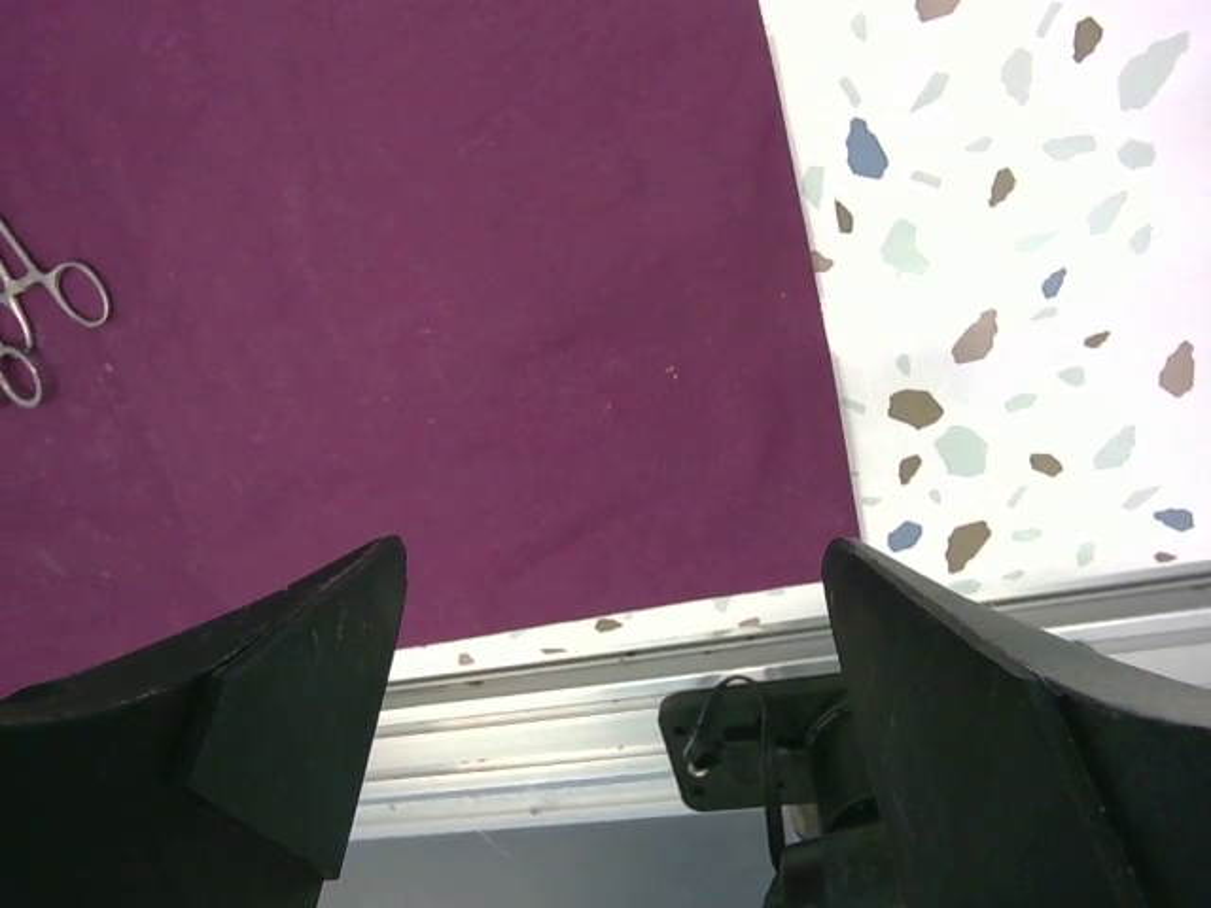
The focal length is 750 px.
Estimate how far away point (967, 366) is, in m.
0.285
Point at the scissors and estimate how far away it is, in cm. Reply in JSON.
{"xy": [52, 279], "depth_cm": 32.0}
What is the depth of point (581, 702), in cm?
37.6
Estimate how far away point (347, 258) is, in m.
0.301
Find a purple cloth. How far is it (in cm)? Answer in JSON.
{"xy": [456, 269], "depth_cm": 29.7}
